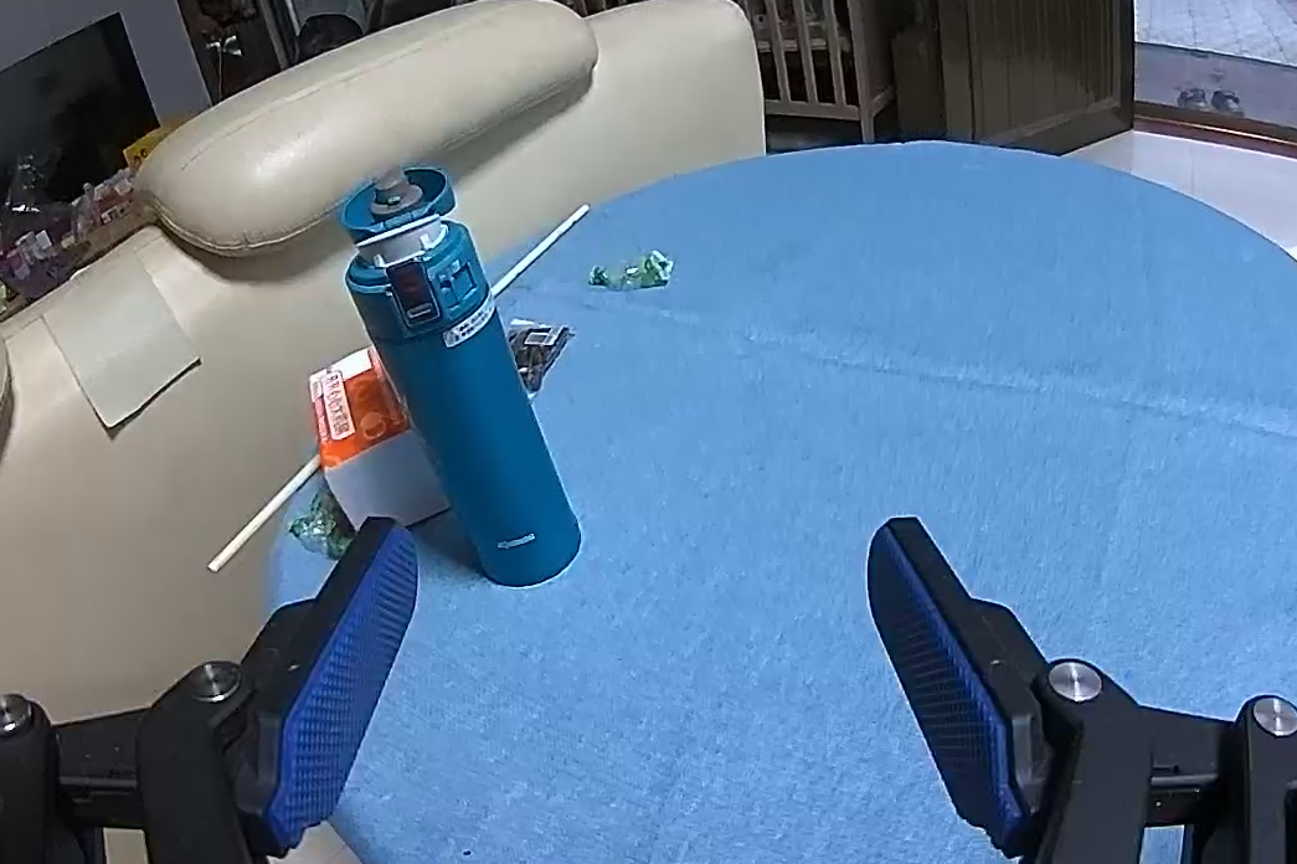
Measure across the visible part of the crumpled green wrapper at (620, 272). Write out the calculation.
True span ≈ 8.0 cm
Edge pixels: (589, 275), (673, 268)
Apparent span = √((673 − 589)² + (275 − 268)²) = 84 px
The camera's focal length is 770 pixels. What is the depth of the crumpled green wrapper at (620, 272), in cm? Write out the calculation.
Distance from the camera = focal length × true span / apparent span = 770 × 8.0 / 84 = 73.3 cm
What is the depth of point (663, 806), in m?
0.295
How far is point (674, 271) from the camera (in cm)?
70.4
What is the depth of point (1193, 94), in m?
2.295
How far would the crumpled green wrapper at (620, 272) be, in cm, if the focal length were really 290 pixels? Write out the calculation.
Distance from the camera = focal length × true span / apparent span = 290 × 8.0 / 84 = 27.6 cm
